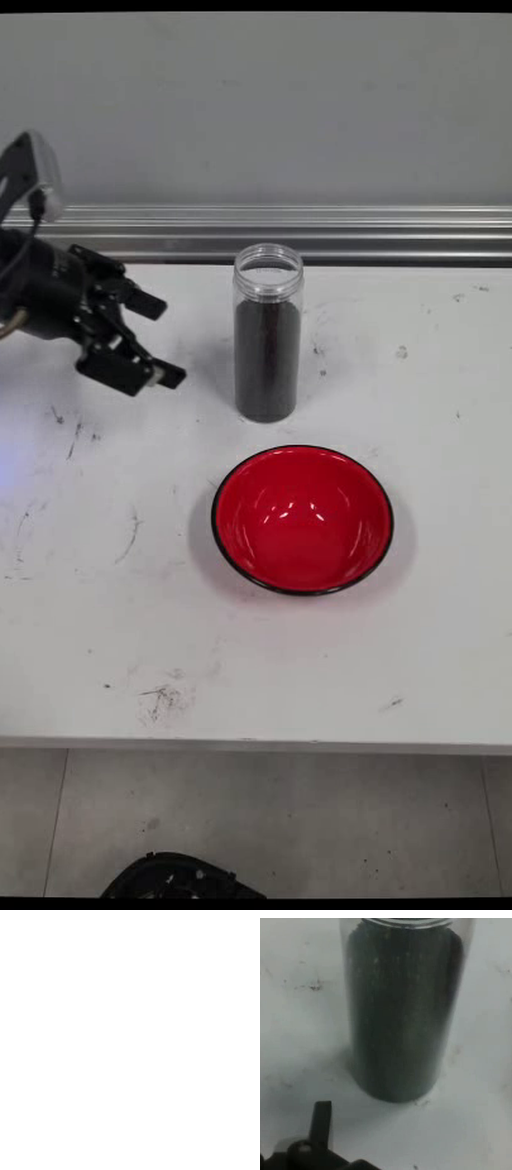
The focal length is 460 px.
Can you tell how far the jar @ 405,980 is from the camera? Approximately 8.4 inches.
depth of the spot at pixel 373,1117 Approximately 12.3 inches.
is the spot at pixel 335,926 nearer to camera compared to the spot at pixel 420,1000 No.
Does the spot at pixel 457,1145 fall at a range of less than 7.5 inches from the camera? No.
Checking: how far is the spot at pixel 361,958 from my camera right now? Approximately 8.3 inches.
Find out if the spot at pixel 497,1019 is farther than 6 inches from the camera Yes.
